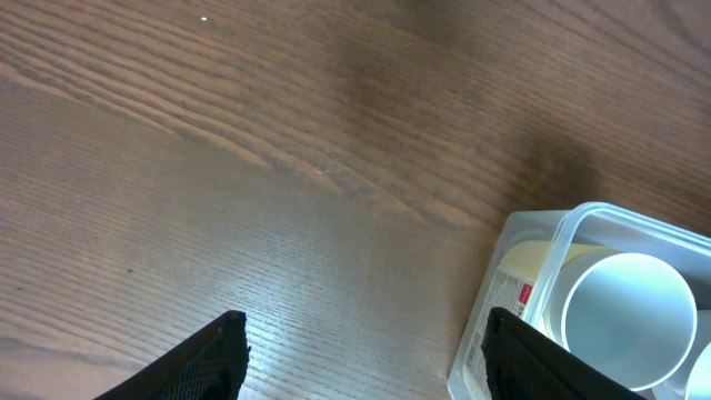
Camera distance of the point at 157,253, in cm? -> 28.4cm
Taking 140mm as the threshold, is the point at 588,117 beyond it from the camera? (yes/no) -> yes
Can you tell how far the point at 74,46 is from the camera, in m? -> 0.276m
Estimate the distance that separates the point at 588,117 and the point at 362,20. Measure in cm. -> 20.8cm
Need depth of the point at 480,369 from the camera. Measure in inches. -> 10.1in
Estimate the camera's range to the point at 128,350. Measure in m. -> 0.284m
